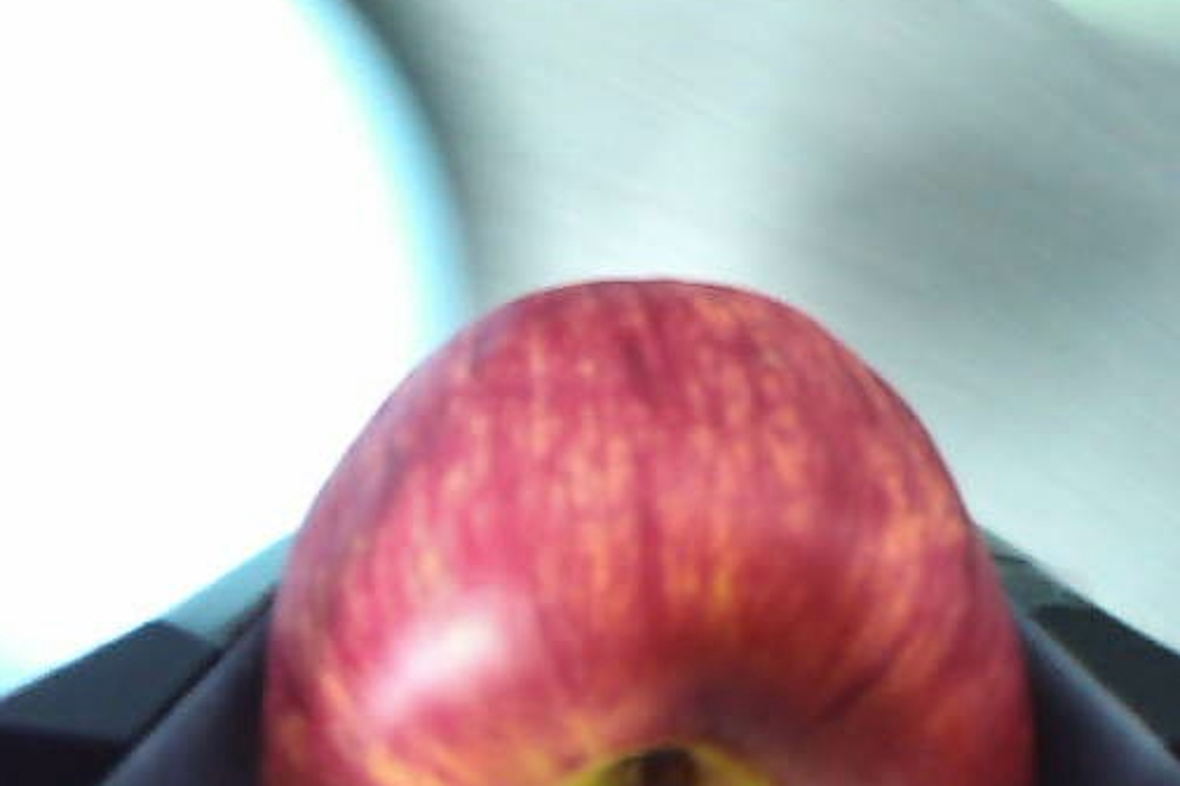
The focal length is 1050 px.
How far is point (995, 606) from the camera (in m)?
0.087
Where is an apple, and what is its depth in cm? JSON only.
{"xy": [643, 580], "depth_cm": 7.4}
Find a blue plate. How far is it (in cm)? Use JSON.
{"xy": [106, 228], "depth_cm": 24.2}
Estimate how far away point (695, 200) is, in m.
0.220
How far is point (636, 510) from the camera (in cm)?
7.6
